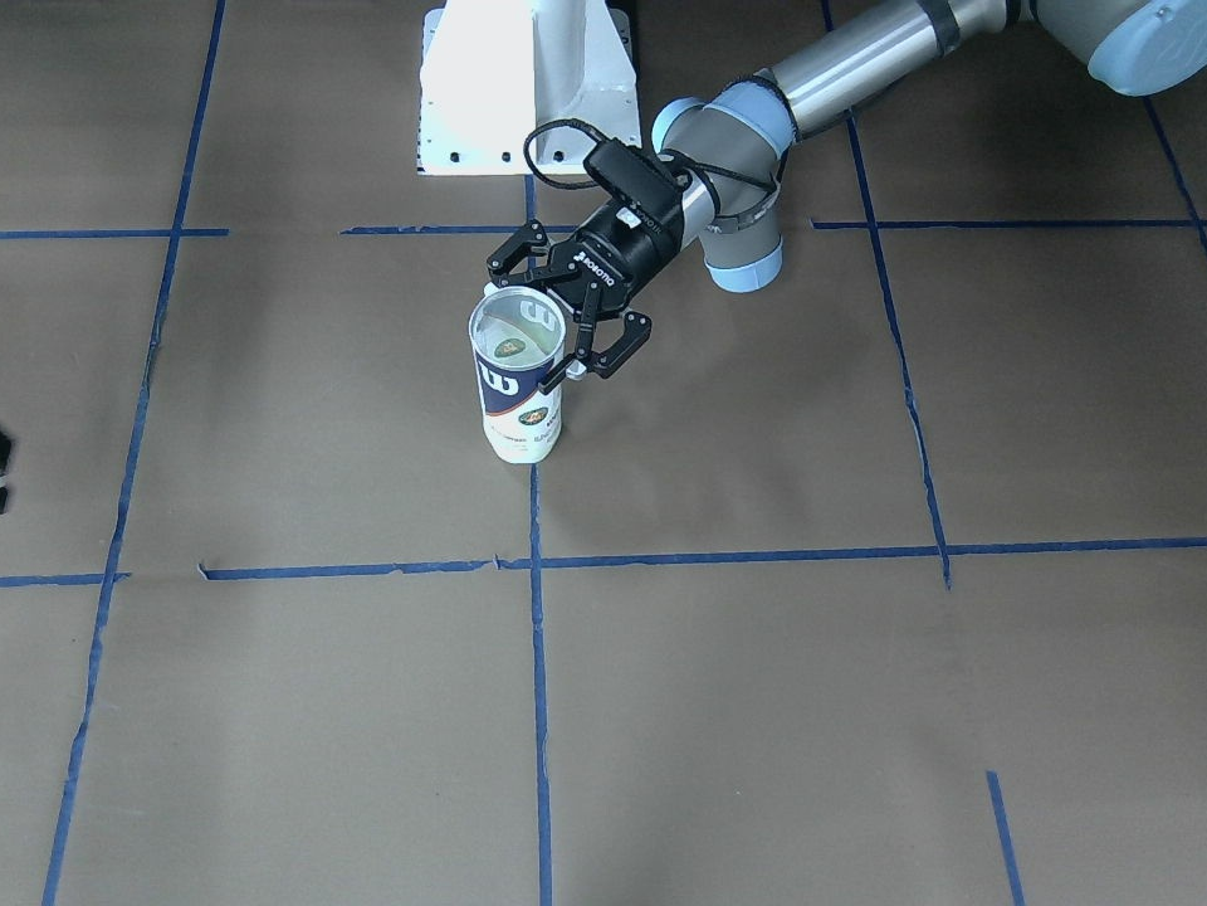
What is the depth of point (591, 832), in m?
0.740
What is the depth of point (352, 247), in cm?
97.1
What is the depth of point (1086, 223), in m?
1.033
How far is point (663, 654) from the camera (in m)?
0.804
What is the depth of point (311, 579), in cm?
81.7
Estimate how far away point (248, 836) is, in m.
0.727
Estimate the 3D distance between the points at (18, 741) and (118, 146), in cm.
66.9
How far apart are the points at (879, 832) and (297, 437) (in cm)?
66.0
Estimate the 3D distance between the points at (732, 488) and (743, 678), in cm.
18.9
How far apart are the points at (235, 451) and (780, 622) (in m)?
0.561
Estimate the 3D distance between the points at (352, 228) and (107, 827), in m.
0.638
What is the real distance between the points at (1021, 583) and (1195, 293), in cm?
44.6
